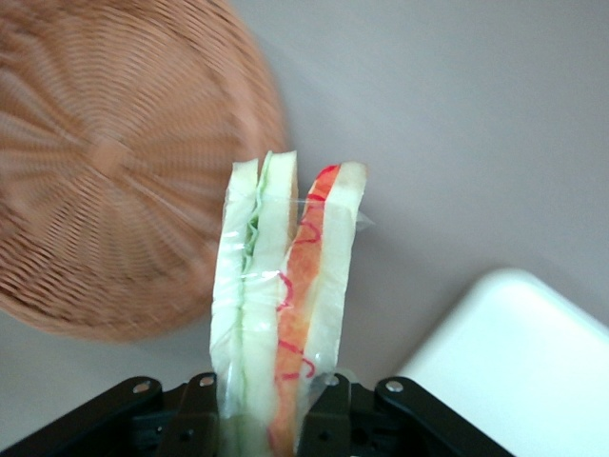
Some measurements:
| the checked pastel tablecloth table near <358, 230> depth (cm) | not in the image |
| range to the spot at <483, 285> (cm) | 31.3 |
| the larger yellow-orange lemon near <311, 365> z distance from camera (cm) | no larger yellow-orange lemon visible |
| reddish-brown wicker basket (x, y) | <106, 182> |
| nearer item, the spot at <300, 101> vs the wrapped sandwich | wrapped sandwich |
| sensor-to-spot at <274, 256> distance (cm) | 11.0 |
